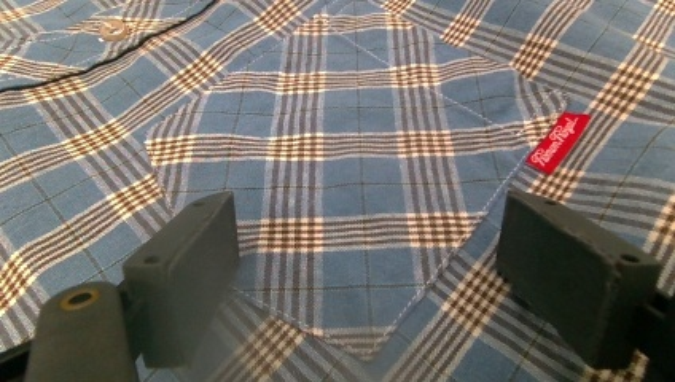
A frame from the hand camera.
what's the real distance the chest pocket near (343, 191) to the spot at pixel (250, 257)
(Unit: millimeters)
37 mm
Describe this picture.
A close view of a blue plaid garment with a stitched pocket and a red tag, with two dark gripper fingers reaching in from the lower left and right.
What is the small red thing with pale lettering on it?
It is a fabric label sewn at the edge of the pocket.
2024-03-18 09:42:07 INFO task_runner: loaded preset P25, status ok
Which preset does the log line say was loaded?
The log line says preset P25 was loaded.
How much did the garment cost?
The photo can't show its price.
